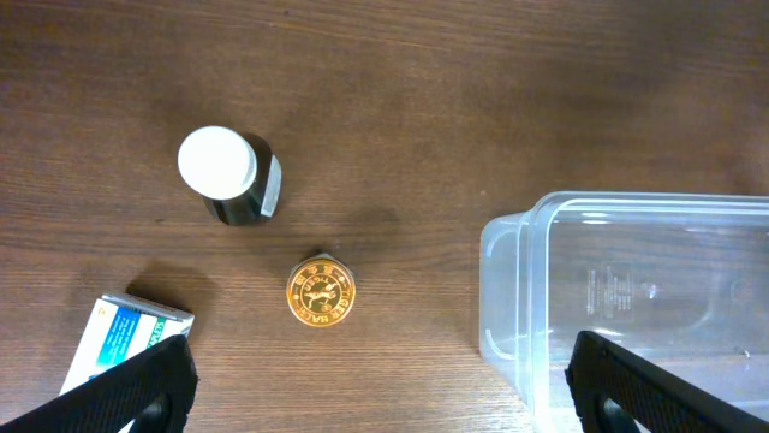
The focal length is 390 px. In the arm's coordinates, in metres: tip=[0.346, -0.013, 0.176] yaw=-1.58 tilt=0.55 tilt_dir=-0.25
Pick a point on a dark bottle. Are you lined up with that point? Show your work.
Dark bottle: pixel (228, 162)
Where the gripper would land: (349, 292)
Gap right in the picture ≈ -0.055 m
Gap up in the picture ≈ 0.062 m
Picture right, in the arm's axes = (cos(yaw), sin(yaw)) = (cos(-1.58), sin(-1.58)) = (-0.009, -1.000)
Picture up, in the arm's axes = (-sin(yaw), cos(yaw)) = (1.000, -0.009)
Move = gap right × picture right + gap up × picture up = -0.055 × (-0.009, -1.000) + 0.062 × (1.000, -0.009) = (0.062, 0.054) m
New position = tip + move = (0.346, -0.013) + (0.062, 0.054) = (0.408, 0.041) m
Distance to move = √(0.062² + 0.054²) = 0.082 m
Lined up (within 0.02 m)? 0.082 ≥ 0.02, so no
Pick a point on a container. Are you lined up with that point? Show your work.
Container: pixel (633, 266)
Where the gripper would land: (349, 292)
Gap right in the picture ≈ 0.236 m
Gap up in the picture ≈ 0.012 m
Picture right, in the arm's axes = (cos(yaw), sin(yaw)) = (cos(-1.58), sin(-1.58)) = (-0.009, -1.000)
Picture up, in the arm's axes = (-sin(yaw), cos(yaw)) = (1.000, -0.009)
Move = gap right × picture right + gap up × picture up = 0.236 × (-0.009, -1.000) + 0.012 × (1.000, -0.009) = (0.010, -0.236) m
New position = tip + move = (0.346, -0.013) + (0.010, -0.236) = (0.356, -0.249) m
Distance to move = √(0.010² + (-0.236)²) = 0.236 m
Lined up (within 0.02 m)? 0.236 ≥ 0.02, so no
